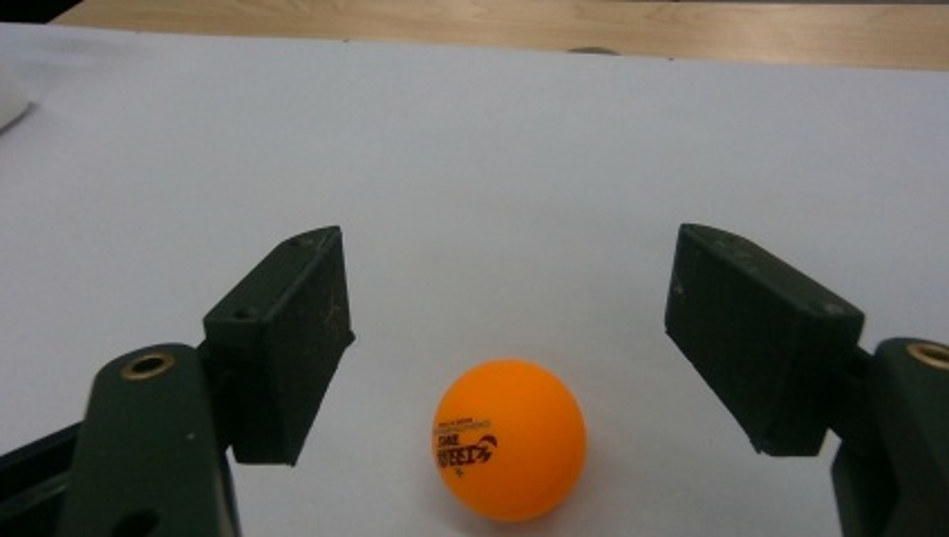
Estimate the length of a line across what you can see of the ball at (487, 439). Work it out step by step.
Real span ≈ 3.7 cm
Endpoints: (433, 439), (585, 439)
Span in the image = 585 - 433 = 152 px
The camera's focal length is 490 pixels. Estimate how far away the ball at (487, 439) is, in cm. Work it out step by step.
Distance = focal length · real span / span in the image = 490 · 3.7 / 152 = 11.9 cm
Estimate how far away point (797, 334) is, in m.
0.070
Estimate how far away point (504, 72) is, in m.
0.269
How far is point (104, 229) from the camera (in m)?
0.240
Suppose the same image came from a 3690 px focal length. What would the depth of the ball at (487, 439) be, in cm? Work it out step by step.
Distance = focal length · real span / span in the image = 3690 · 3.7 / 152 = 89.8 cm
